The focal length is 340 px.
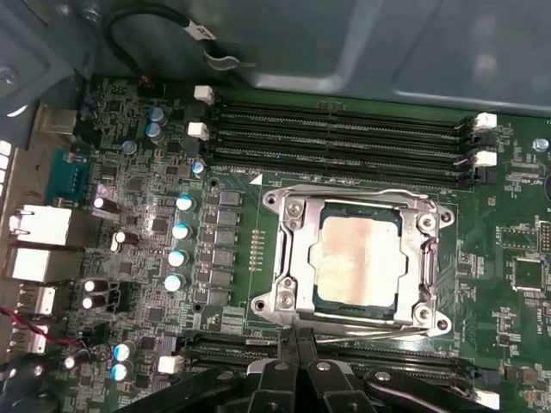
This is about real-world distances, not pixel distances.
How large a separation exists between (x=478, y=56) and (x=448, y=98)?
0.120 feet

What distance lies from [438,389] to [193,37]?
0.17m

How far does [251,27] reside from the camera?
15.1 centimetres

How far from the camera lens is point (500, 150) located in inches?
7.43

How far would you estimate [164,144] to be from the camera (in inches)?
7.47

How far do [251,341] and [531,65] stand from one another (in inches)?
7.21

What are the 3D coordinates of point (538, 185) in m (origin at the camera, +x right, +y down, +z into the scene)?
(0.146, -0.014, 0.186)

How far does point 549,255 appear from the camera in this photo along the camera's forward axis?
0.591 feet

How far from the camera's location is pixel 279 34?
154 millimetres

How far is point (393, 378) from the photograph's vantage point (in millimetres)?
106

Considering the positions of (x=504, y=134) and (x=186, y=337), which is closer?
(x=186, y=337)

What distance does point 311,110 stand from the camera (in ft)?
0.61

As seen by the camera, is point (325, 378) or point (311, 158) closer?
point (325, 378)

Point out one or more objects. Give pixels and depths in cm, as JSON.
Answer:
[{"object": "green motherboard", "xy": [216, 259], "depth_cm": 17.3}]

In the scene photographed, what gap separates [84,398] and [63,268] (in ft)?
0.22

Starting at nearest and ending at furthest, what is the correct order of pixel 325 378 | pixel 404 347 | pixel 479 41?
pixel 325 378, pixel 479 41, pixel 404 347

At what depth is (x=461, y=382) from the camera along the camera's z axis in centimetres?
16.3

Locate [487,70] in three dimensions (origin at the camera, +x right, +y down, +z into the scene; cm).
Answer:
(10.1, -6.6, 15.9)
